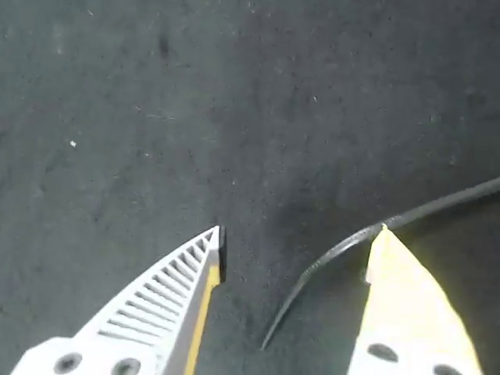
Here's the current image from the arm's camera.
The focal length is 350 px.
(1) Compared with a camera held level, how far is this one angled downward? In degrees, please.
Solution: approx. 79°
